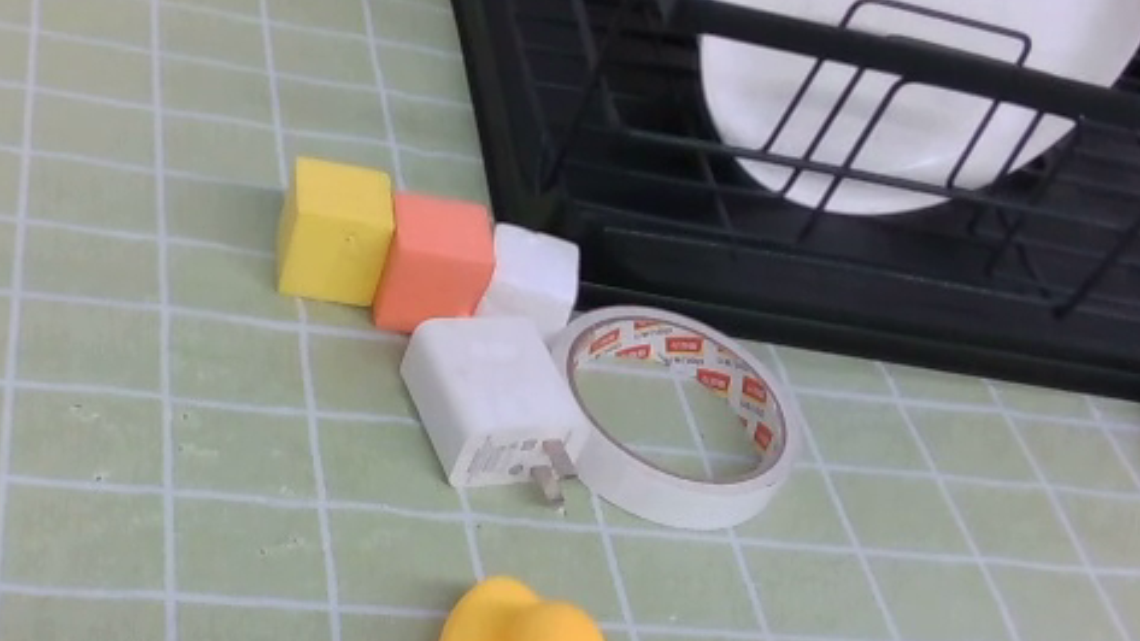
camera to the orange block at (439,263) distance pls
Looking through the camera, the orange block at (439,263) is about 496 mm away.
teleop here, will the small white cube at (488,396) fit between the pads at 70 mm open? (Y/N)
Y
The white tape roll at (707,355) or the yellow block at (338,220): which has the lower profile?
Of the white tape roll at (707,355) and the yellow block at (338,220), the white tape roll is less tall.
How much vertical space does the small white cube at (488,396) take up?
The small white cube at (488,396) rises 27 mm from the tabletop.
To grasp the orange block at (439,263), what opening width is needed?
The physical width of the orange block at (439,263) comes out to 37 mm.
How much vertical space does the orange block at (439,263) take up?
In this pose, the height of the orange block at (439,263) is 38 mm.
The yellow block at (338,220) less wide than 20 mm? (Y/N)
N
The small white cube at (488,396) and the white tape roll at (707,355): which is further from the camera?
Depth comparison of the small white cube at (488,396) and the white tape roll at (707,355): the farther is the white tape roll.
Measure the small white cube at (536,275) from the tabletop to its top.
As it sits, the small white cube at (536,275) is 30 mm tall.
